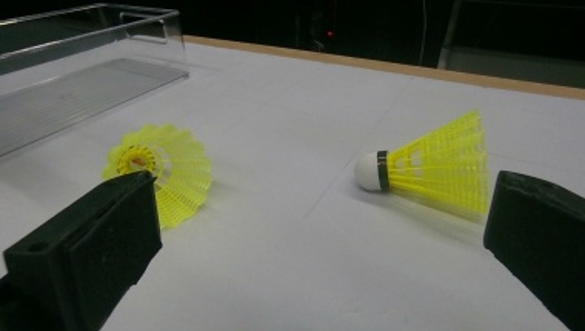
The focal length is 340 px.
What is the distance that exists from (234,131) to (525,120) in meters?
0.274

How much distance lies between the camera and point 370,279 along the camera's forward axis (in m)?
0.175

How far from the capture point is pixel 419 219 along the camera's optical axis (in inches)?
8.27

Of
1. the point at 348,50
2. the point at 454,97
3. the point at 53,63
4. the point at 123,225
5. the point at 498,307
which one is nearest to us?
the point at 123,225

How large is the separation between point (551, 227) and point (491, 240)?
0.74 inches

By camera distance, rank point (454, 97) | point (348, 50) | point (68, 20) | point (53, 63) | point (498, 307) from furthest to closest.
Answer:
point (348, 50) > point (68, 20) > point (454, 97) > point (53, 63) > point (498, 307)

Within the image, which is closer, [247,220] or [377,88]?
[247,220]

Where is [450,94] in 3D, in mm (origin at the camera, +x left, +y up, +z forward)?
(-173, 78, 366)

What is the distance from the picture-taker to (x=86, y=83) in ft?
1.070

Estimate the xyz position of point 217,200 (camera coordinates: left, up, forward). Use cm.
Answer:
(5.1, -2.4, 23.0)

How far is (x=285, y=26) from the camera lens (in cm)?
145.9

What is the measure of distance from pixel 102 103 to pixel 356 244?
0.978 ft

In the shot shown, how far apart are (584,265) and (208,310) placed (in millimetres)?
147

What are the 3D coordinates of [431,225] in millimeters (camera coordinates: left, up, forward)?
(-86, -37, 206)

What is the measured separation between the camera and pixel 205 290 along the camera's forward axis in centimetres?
17.1

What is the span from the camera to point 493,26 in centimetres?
129.6

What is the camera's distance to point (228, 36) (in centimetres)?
140.0

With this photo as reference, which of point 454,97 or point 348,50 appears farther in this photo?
point 348,50

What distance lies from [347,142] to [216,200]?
124mm

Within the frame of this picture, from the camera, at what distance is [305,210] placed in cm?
22.0

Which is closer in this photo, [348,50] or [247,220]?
[247,220]

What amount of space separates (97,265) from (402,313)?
0.141 meters

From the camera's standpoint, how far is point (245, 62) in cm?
47.4
